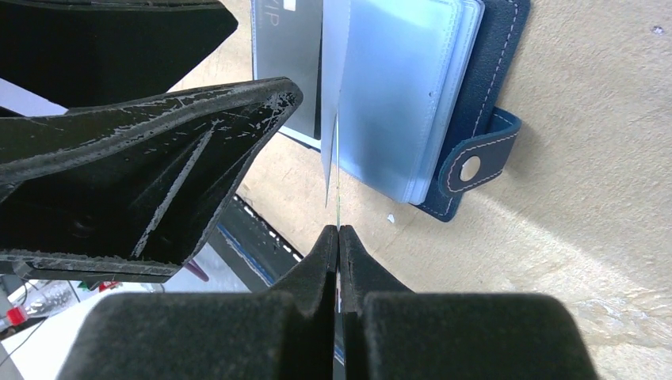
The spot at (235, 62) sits 25.5 cm from the camera.
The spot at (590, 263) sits 13.9 cm from the camera.
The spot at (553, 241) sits 14.6 cm from the camera.
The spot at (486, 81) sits 13.6 cm from the camera.
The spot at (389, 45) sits 15.1 cm from the camera.
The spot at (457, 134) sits 15.1 cm from the camera.
